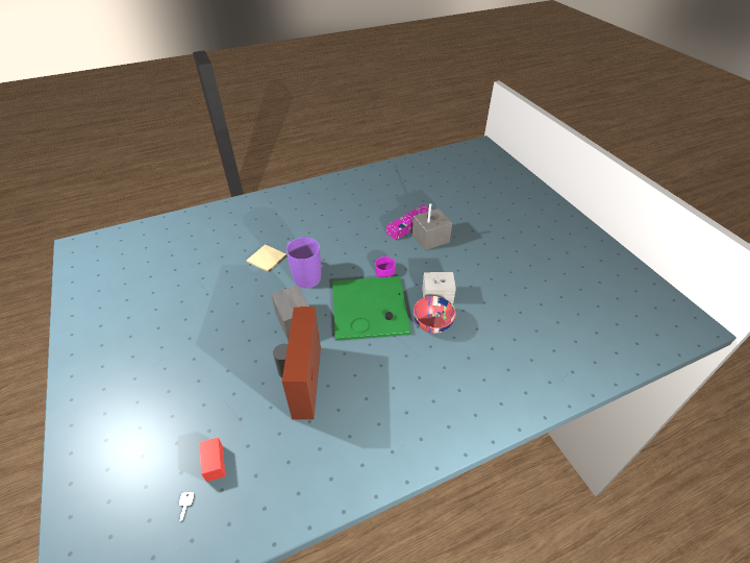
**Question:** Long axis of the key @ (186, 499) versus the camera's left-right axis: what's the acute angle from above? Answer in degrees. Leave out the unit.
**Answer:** 89

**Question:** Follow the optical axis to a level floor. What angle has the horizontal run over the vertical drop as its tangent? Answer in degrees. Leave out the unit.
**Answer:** 44

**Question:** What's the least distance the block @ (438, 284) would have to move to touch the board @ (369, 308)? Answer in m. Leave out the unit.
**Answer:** 0.044

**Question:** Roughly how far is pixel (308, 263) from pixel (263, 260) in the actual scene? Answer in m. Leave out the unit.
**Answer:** 0.180

